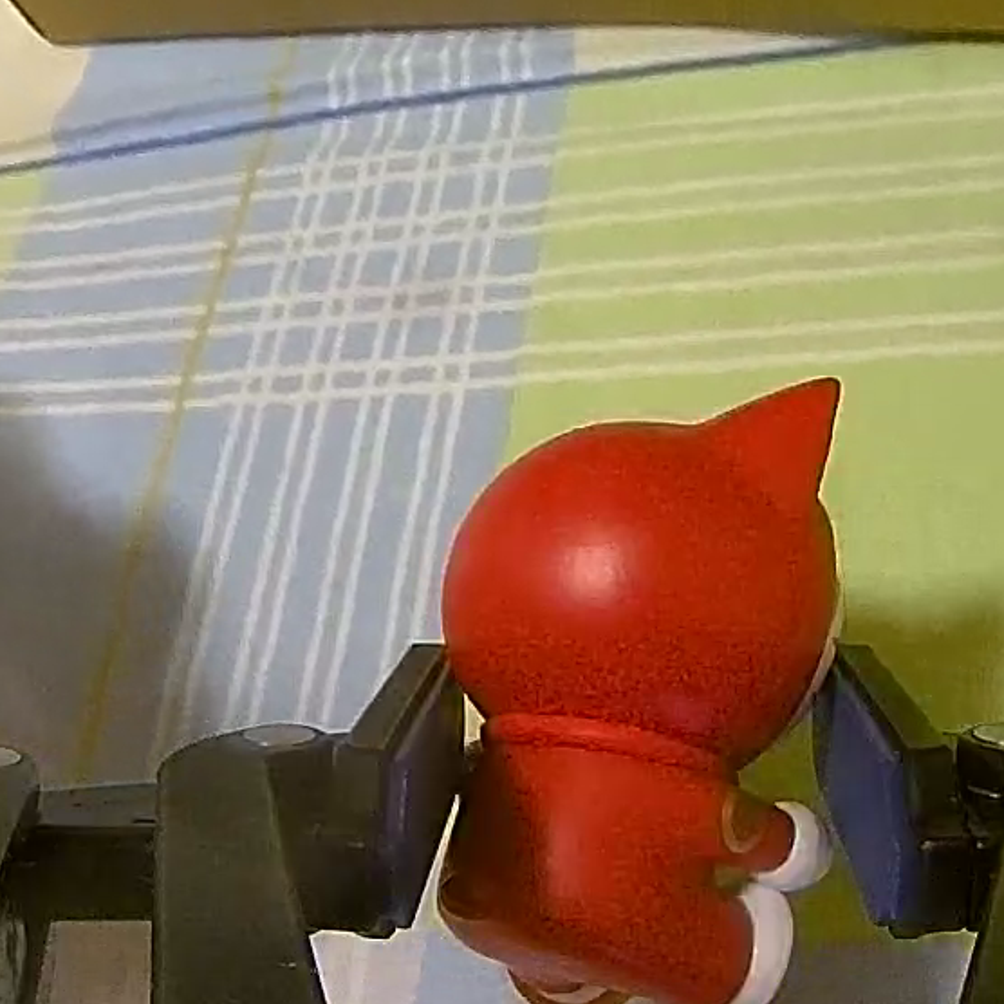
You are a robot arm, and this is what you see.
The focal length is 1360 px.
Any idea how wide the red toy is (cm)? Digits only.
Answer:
3.1
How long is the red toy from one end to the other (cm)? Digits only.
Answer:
5.5
